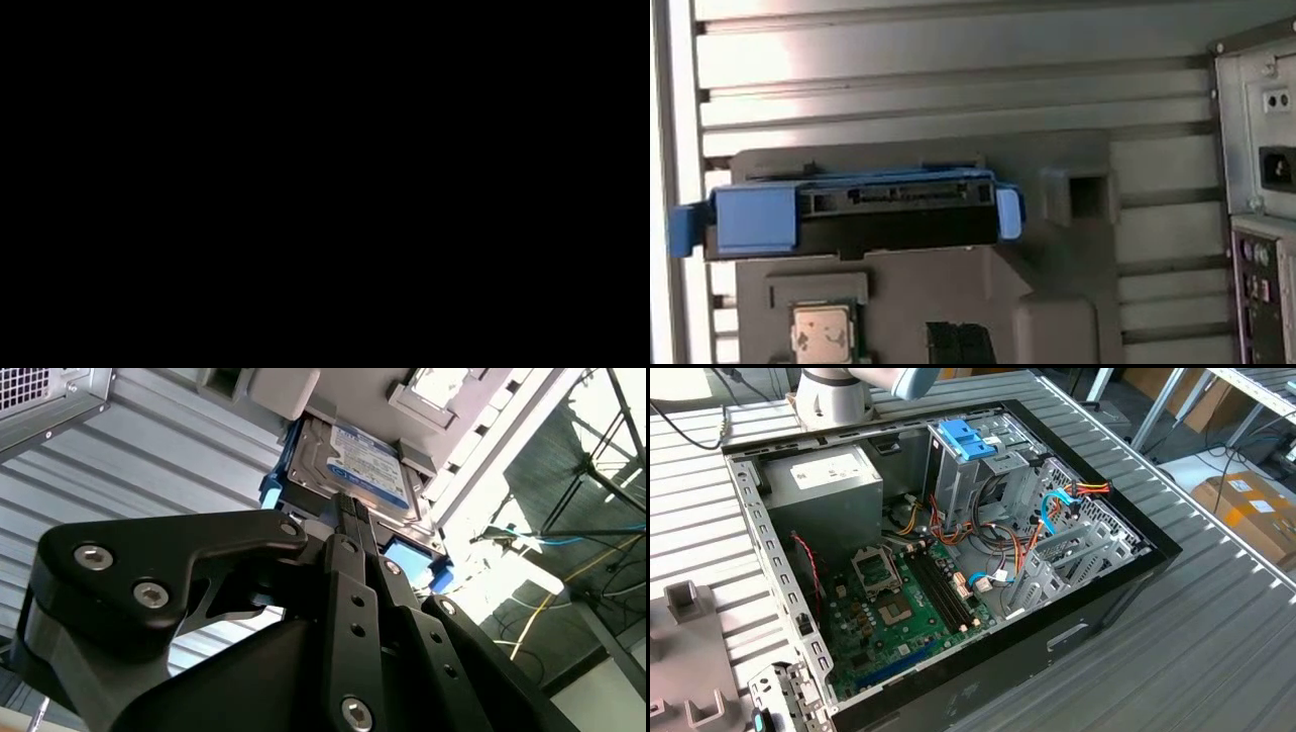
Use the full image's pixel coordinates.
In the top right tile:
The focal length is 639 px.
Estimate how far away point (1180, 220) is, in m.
0.375
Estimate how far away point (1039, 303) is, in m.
0.229
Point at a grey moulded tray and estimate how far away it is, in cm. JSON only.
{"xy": [1045, 299], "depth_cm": 23.1}
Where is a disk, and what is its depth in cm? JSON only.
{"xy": [860, 214], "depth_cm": 21.6}
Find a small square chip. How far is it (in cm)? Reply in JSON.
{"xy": [823, 331], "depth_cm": 34.7}
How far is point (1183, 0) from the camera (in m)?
0.382
